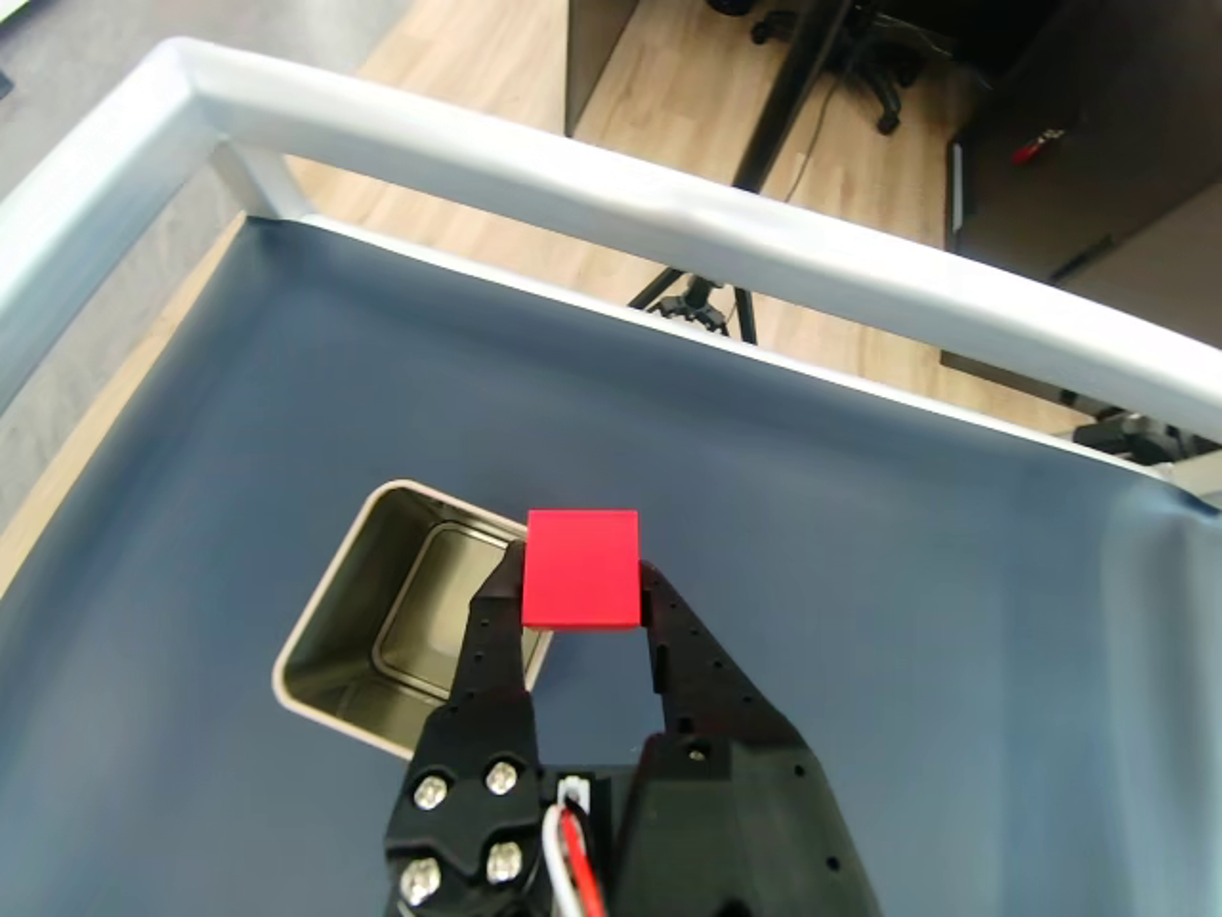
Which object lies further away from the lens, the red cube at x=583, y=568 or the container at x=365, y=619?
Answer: the container
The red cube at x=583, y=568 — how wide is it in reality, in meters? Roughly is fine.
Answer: 0.03 m
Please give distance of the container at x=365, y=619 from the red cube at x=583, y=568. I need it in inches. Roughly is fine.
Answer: 5 in
